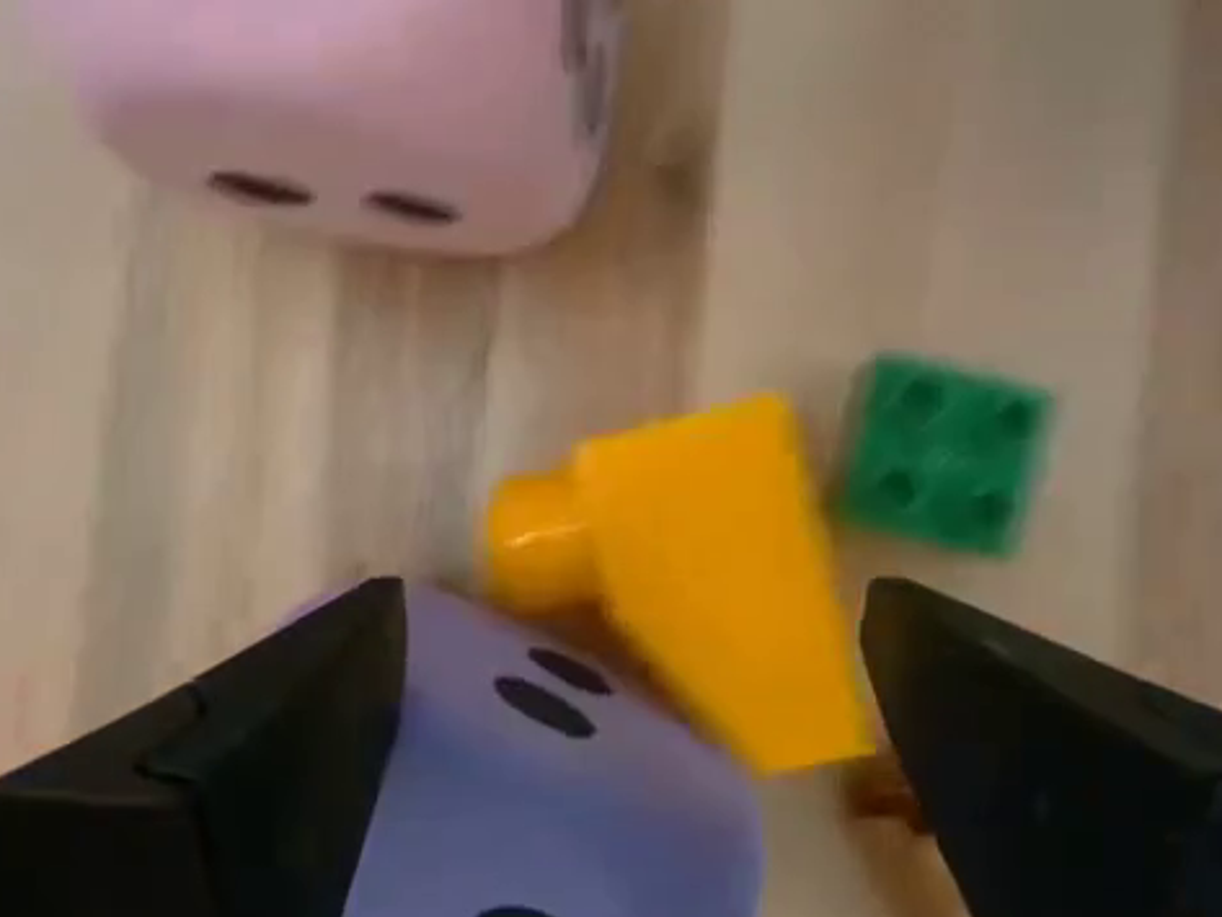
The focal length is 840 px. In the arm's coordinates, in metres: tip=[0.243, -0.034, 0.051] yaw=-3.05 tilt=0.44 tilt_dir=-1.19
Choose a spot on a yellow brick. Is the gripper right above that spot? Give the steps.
Yellow brick: at (709, 608)
Where the gripper would land: (658, 599)
Error right in the image ≈ 0.009 m
Error up in the image ≈ -0.001 m
Image right, in the arm's axes = (cos(yaw), sin(yaw)) = (cos(-3.05), sin(-3.05)) = (-0.996, -0.091)
Image up, in the arm's axes = (-sin(yaw), cos(yaw)) = (0.091, -0.996)
Move = error right × image right + error up × image up = 0.009 × (-0.996, -0.091) + (-0.001) × (0.091, -0.996) = (-0.009, 0.000) m
New position = tip + move = (0.243, -0.034) + (-0.009, 0.000) = (0.234, -0.034) m
Length of the move = √((-0.009)² + 0.000²) = 0.009 m
Lined up (within 0.02 m)? 0.009 < 0.02, so yes
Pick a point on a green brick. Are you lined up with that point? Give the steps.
Green brick: at (946, 453)
Where the gripper would land: (658, 599)
Error right in the image ≈ 0.052 m
Error up in the image ≈ 0.025 m
Image right, in the arm's axes = (cos(yaw), sin(yaw)) = (cos(-3.05), sin(-3.05)) = (-0.996, -0.091)
Image up, in the arm's axes = (-sin(yaw), cos(yaw)) = (0.091, -0.996)
Move = error right × image right + error up × image up = 0.052 × (-0.996, -0.091) + 0.025 × (0.091, -0.996) = (-0.050, -0.030) m
New position = tip + move = (0.243, -0.034) + (-0.050, -0.030) = (0.193, -0.064) m
Length of the move = √((-0.050)² + (-0.030)²) = 0.058 m
Lined up (within 0.02 m)? 0.058 ≥ 0.02, so no
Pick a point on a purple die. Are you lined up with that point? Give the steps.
Purple die: at (543, 773)
Where the gripper would land: (658, 599)
Error right in the image ≈ -0.012 m
Error up in the image ≈ -0.017 m
Image right, in the arm's axes = (cos(yaw), sin(yaw)) = (cos(-3.05), sin(-3.05)) = (-0.996, -0.091)
Image up, in the arm's axes = (-sin(yaw), cos(yaw)) = (0.091, -0.996)
Move = error right × image right + error up × image up = -0.012 × (-0.996, -0.091) + (-0.017) × (0.091, -0.996) = (0.010, 0.018) m
New position = tip + move = (0.243, -0.034) + (0.010, 0.018) = (0.253, -0.016) m
Length of the move = √(0.010² + 0.018²) = 0.021 m
Lined up (within 0.02 m)? 0.021 ≥ 0.02, so no
